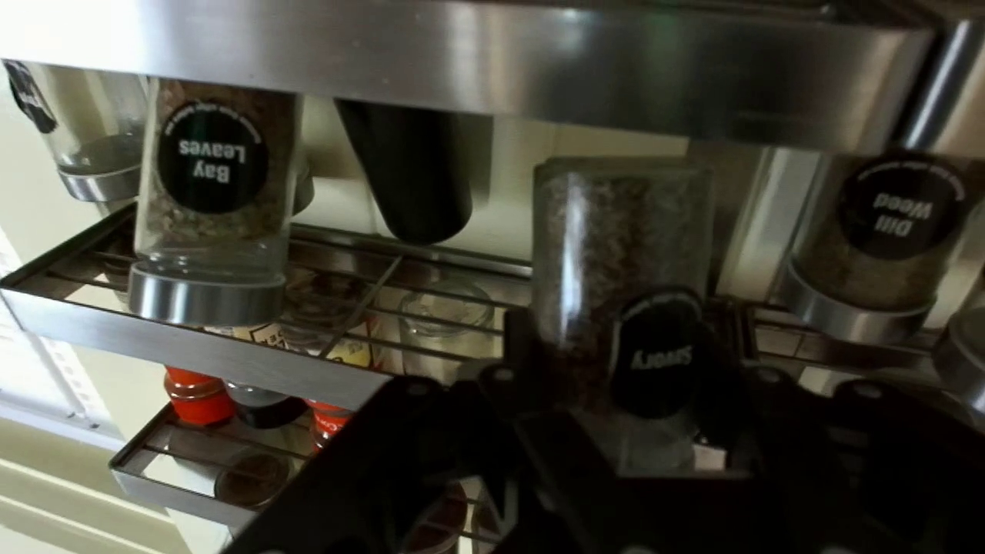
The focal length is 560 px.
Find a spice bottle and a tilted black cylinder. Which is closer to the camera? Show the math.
Spice bottle: at (601, 254), depth ≈ 12.7 cm
Tilted black cylinder: at (415, 177), depth ≈ 20.1 cm
Comparison: 12.7 < 20.1
Closer: spice bottle
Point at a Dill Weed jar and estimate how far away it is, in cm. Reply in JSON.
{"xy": [878, 230], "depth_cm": 15.8}
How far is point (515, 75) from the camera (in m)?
0.126
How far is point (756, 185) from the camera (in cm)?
21.0
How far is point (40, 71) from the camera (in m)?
0.215
